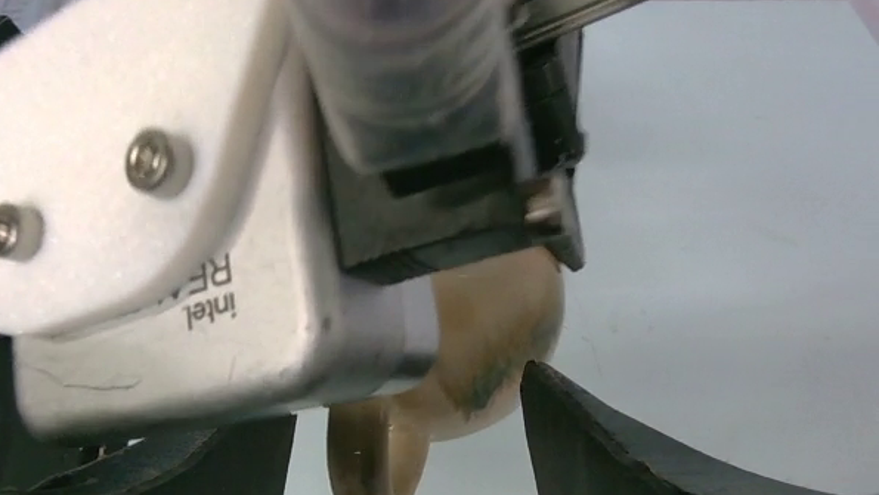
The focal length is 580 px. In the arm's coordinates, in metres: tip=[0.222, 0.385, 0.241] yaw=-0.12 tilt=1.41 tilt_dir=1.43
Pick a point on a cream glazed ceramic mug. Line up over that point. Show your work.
Cream glazed ceramic mug: at (500, 306)
Where the gripper would land: (402, 407)
Error right in the image ≈ 0.028 m
Error up in the image ≈ 0.027 m
Image right, in the arm's axes = (cos(yaw), sin(yaw)) = (cos(-0.12), sin(-0.12)) = (0.993, -0.120)
Image up, in the arm's axes = (-sin(yaw), cos(yaw)) = (0.120, 0.993)
Move = error right × image right + error up × image up = 0.028 × (0.993, -0.120) + 0.027 × (0.120, 0.993) = (0.031, 0.023) m
New position = tip + move = (0.222, 0.385) + (0.031, 0.023) = (0.253, 0.408) m
Length of the move = √(0.031² + 0.023²) = 0.039 m
Lined up already (within 0.02 m)? 0.039 ≥ 0.02, so no
